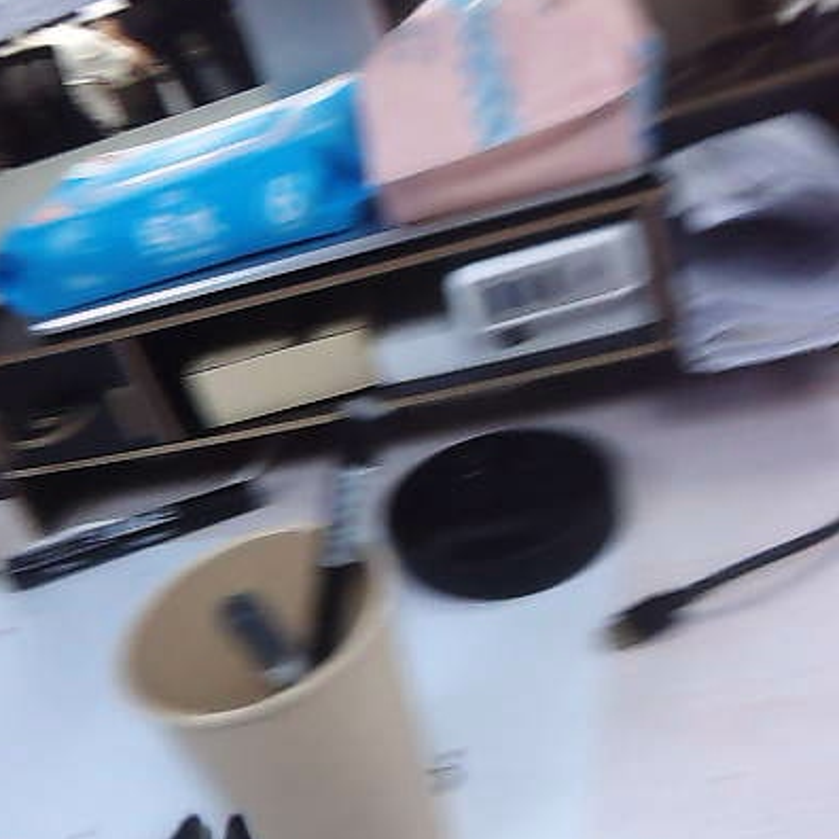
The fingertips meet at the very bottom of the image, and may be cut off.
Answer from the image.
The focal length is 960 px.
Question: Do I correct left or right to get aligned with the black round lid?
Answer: right

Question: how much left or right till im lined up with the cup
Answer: 0.4 inches right

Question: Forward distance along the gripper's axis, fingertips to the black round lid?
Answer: around 10.7 inches

